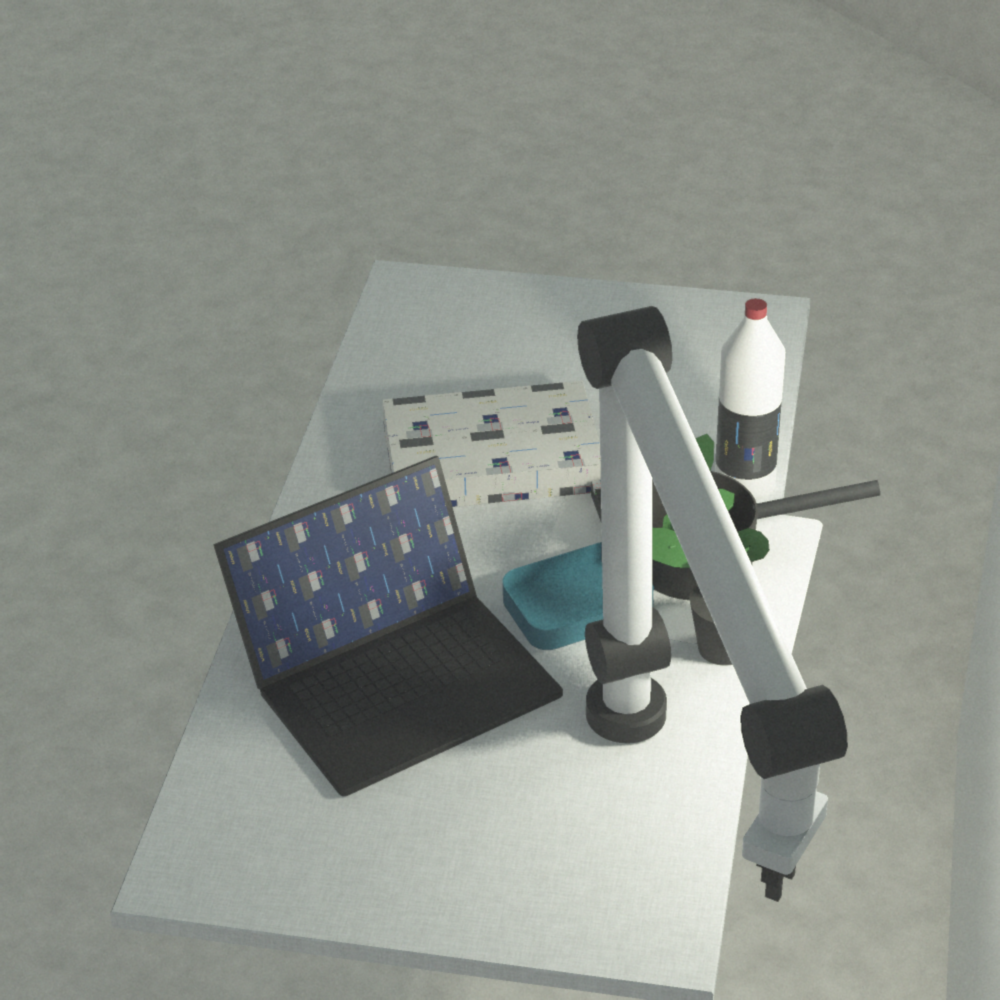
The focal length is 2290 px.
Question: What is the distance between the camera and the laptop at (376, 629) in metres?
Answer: 3.05 m.

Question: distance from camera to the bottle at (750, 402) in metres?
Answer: 3.16 m.

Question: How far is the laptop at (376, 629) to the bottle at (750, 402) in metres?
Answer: 0.61 m.

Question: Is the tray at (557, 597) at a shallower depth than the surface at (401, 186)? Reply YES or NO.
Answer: YES.

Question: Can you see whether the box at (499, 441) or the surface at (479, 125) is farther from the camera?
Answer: The surface at (479, 125).

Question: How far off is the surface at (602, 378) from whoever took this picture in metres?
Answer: 2.58 m.

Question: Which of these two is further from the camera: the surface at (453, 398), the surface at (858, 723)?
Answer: The surface at (858, 723).

